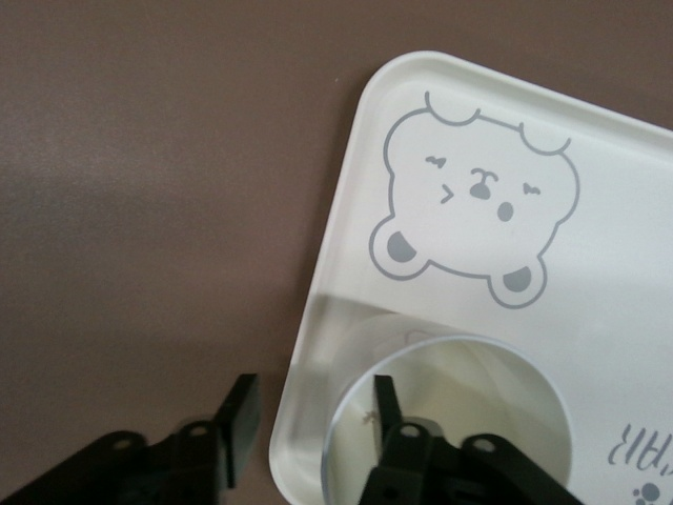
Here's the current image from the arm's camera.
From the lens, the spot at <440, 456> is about 11.2 cm away.
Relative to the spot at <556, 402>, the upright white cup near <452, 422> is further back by 4.4 cm.
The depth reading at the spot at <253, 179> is 19.0 cm.
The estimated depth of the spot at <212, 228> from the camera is 19.0 cm.
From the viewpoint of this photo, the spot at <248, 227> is 19.1 cm away.
